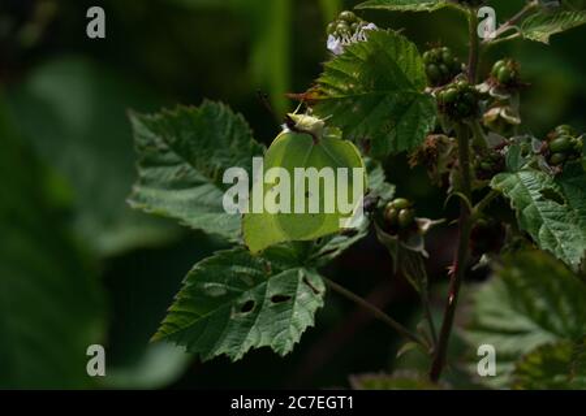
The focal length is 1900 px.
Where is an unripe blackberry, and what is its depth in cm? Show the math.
Location: (563, 146)
Opposite edges: (548, 161), (574, 130)
Apparent size = √((574 - 548)² + (161 - 130)²) = 40 px
True size ≈ 1.1 cm
Depth = focal length · true size / apparent size = 1900 · 1.1 / 40 = 52.2 cm
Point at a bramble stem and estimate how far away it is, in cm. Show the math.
Location: (464, 217)
Opposite edges: (435, 381), (474, 9)
Apparent size = √((474 - 435)² + (381 - 9)²) = 374 px
True size ≈ 10.8 cm
Depth = focal length · true size / apparent size = 1900 · 10.8 / 374 = 54.9 cm
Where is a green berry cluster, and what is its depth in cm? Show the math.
Location: (459, 100)
Opposite edges: (438, 99), (477, 102)
Apparent size = √((477 - 438)² + (102 - 99)²) = 39 px
True size ≈ 1.1 cm
Depth = focal length · true size / apparent size = 1900 · 1.1 / 39 = 53.6 cm
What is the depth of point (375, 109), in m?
0.535
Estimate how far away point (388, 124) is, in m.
0.531
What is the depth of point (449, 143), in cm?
53.6
